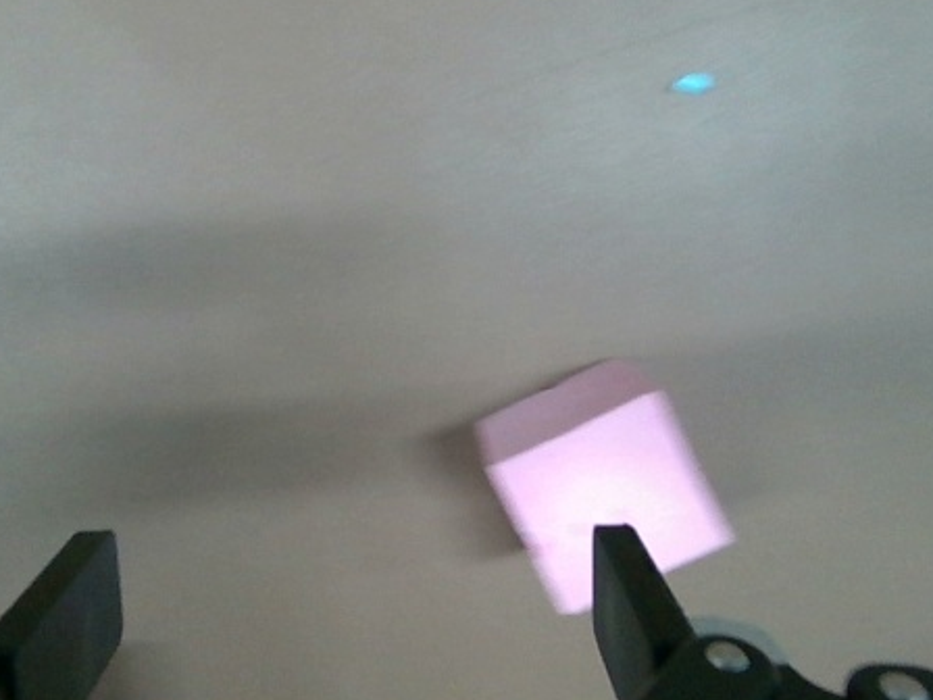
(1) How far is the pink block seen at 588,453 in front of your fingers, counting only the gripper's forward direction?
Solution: Something like 10.6 cm.
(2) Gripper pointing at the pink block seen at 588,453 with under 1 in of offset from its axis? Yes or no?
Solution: No
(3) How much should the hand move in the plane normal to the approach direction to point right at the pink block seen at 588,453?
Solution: It's 7.2 cm to the right and 2.4 cm down in the gripper's frame.
